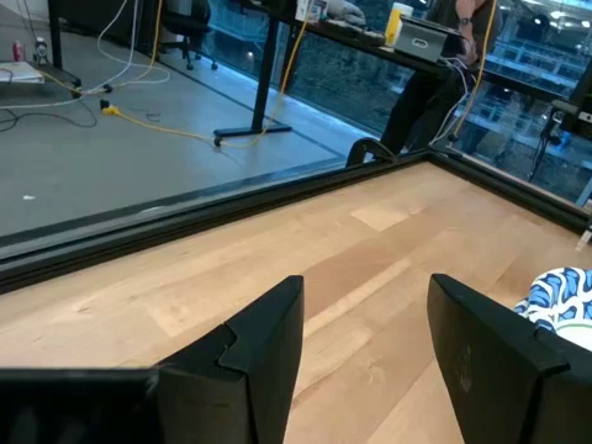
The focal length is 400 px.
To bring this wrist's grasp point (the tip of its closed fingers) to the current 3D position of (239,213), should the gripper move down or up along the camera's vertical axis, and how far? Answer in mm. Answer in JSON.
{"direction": "up", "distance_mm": 29}

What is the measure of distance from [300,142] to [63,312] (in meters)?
3.186

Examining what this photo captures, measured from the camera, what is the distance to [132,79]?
149.55 inches

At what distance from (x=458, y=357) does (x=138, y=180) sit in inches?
95.29

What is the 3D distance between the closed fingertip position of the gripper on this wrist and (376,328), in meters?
0.238

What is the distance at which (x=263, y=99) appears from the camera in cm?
325.2

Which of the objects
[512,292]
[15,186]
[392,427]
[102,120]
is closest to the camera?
[392,427]

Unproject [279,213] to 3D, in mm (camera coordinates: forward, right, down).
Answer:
(456, -18, -9)

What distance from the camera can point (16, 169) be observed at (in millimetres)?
2156

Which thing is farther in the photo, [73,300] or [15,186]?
[15,186]

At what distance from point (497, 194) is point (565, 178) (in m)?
2.263

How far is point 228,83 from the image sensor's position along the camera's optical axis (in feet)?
14.376

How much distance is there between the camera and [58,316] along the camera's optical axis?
0.924ft

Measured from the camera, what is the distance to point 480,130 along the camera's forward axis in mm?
3165

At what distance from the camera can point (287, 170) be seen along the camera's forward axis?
2.845m

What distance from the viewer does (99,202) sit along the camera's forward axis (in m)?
2.046

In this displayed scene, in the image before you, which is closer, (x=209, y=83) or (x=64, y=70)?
(x=64, y=70)

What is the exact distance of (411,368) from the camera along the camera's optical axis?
300 mm

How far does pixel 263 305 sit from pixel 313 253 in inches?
12.66

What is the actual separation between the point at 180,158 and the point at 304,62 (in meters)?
1.940

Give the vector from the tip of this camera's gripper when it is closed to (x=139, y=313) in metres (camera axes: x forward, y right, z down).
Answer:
(0.189, -0.131, 0.046)

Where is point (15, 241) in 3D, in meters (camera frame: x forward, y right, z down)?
(1.700, -1.123, 0.078)

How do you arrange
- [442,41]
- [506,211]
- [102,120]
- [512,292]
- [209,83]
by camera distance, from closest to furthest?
[512,292]
[506,211]
[442,41]
[102,120]
[209,83]

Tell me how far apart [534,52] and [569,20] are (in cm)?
28.5

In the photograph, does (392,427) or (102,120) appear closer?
(392,427)

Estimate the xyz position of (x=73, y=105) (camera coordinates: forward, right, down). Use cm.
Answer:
(302.7, -159.7, -84.1)

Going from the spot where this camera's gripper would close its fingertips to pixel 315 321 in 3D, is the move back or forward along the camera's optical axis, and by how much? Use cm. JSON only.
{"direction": "forward", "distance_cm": 21.6}
